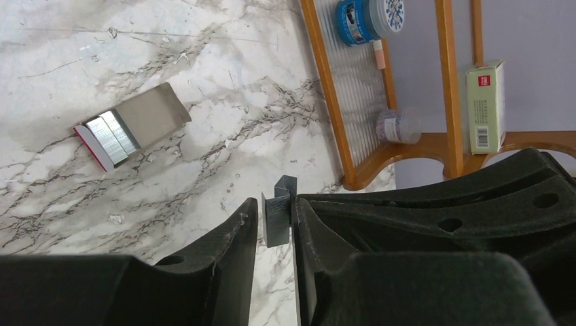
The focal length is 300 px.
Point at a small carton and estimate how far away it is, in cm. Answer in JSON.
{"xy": [485, 77], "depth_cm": 35.6}
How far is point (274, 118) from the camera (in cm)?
35.0
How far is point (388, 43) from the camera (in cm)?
51.4
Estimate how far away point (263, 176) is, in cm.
34.2
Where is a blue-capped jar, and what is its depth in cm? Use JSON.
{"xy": [369, 18], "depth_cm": 36.4}
